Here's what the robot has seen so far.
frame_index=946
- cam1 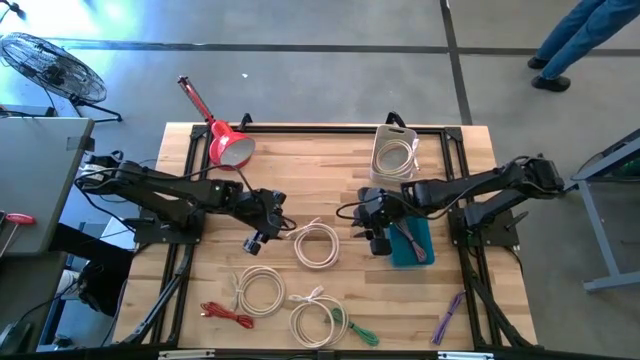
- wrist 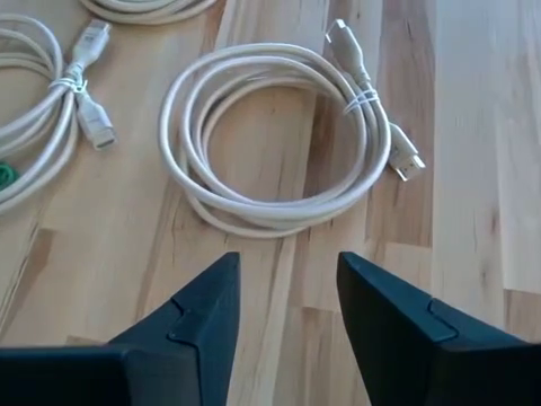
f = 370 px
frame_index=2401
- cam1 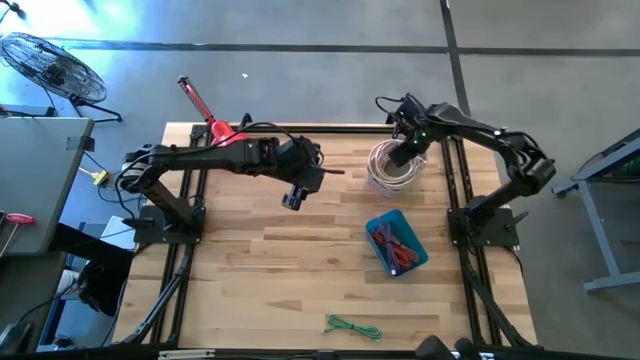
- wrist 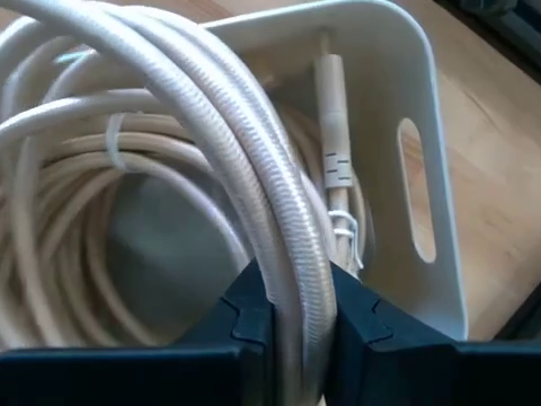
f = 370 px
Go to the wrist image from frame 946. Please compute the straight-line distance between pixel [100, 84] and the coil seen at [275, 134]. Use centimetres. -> approx 15.0 cm
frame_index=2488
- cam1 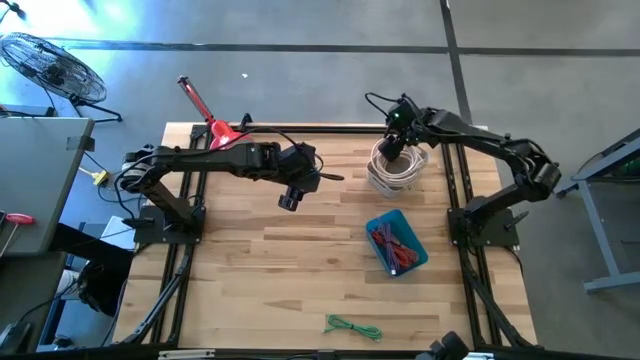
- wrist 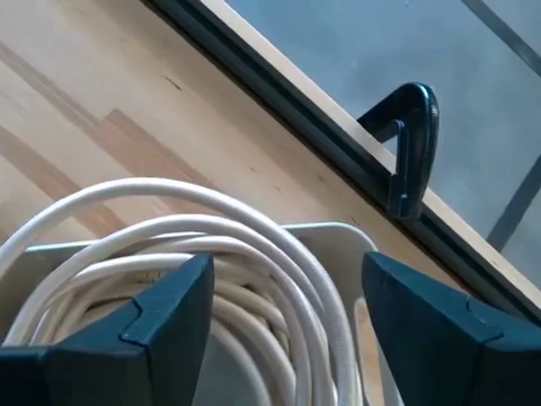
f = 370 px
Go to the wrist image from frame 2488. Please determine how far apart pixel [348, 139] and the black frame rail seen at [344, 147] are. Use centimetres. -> Approximately 0.7 cm.
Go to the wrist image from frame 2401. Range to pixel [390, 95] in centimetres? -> It's 13.8 cm away.
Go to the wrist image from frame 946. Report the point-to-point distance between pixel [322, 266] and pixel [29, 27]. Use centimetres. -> Around 29.9 cm.
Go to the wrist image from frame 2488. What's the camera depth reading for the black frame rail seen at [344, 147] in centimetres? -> Somewhere near 26.1 cm.
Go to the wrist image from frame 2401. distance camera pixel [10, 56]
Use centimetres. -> Its depth is about 9.5 cm.
